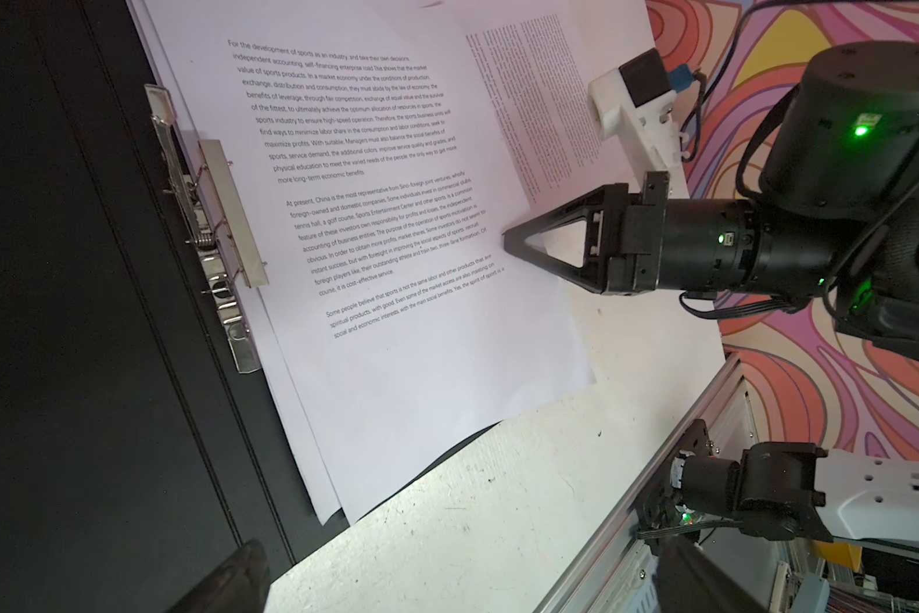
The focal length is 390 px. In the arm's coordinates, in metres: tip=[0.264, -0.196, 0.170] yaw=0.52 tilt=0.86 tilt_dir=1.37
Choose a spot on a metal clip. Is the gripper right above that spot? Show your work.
Metal clip: at (212, 242)
Where the gripper would land: (283, 474)
Gap right in the image: about -0.042 m
Gap up in the image: about 0.115 m
Image right, in the arm's axes = (cos(yaw), sin(yaw)) = (cos(0.52), sin(0.52)) = (0.868, 0.497)
Image up, in the arm's axes = (-sin(yaw), cos(yaw)) = (-0.497, 0.868)
Move = gap right * image right + gap up * image up = -0.042 * (0.868, 0.497) + 0.115 * (-0.497, 0.868) = (-0.094, 0.079) m
Goal = tip + move = (0.264, -0.196) + (-0.094, 0.079) = (0.170, -0.117) m
Length of the move = sqrt((-0.094)^2 + 0.079^2) = 0.123 m
Lined up (within 0.02 m)? 0.123 >= 0.02, so no
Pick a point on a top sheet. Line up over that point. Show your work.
Top sheet: at (429, 373)
Where the gripper would land: (283, 474)
Gap right in the image: about 0.096 m
Gap up in the image: about 0.055 m
Image right, in the arm's axes = (cos(yaw), sin(yaw)) = (cos(0.52), sin(0.52)) = (0.868, 0.497)
Image up, in the arm's axes = (-sin(yaw), cos(yaw)) = (-0.497, 0.868)
Move = gap right * image right + gap up * image up = 0.096 * (0.868, 0.497) + 0.055 * (-0.497, 0.868) = (0.056, 0.095) m
Goal = tip + move = (0.264, -0.196) + (0.056, 0.095) = (0.320, -0.101) m
Length of the move = sqrt(0.056^2 + 0.095^2) = 0.110 m
Lined up before the move (within 0.02 m)? 0.110 >= 0.02, so no
